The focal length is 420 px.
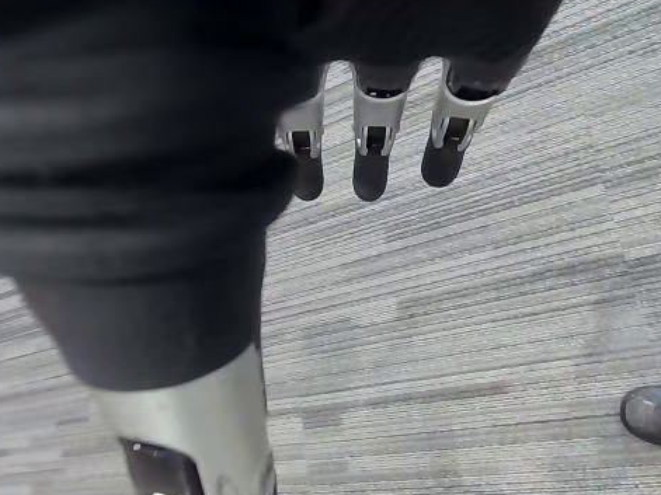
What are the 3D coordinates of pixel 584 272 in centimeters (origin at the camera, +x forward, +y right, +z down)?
(55.1, 32.3, 3.4)

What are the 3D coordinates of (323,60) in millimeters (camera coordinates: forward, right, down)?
(64, -1, -27)

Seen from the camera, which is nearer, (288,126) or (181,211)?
(181,211)

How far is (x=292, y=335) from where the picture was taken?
705 mm

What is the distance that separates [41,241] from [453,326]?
0.60 meters

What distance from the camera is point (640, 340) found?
1.656 ft

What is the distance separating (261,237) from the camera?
0.222ft

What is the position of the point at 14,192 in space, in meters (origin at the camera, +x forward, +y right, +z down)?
(0.047, -0.035, -0.006)

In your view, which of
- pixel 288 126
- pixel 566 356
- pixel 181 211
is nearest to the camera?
pixel 181 211

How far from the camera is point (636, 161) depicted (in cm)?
56.9

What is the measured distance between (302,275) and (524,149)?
388mm

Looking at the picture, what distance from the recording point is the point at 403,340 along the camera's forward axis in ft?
2.05

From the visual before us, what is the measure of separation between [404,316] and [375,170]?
0.48 metres

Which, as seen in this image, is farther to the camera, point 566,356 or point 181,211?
point 566,356

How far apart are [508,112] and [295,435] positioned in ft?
1.94

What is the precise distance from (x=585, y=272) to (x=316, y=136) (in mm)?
511

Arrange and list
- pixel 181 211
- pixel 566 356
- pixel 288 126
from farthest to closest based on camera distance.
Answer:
pixel 566 356 → pixel 288 126 → pixel 181 211

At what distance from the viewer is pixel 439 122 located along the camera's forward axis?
147 mm

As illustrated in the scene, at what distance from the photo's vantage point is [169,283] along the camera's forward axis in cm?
5.5

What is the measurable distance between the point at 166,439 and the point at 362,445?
1.975ft

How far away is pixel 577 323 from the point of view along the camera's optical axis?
21.13 inches

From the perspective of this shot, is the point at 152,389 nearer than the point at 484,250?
Yes

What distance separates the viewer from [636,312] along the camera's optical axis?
1.692ft
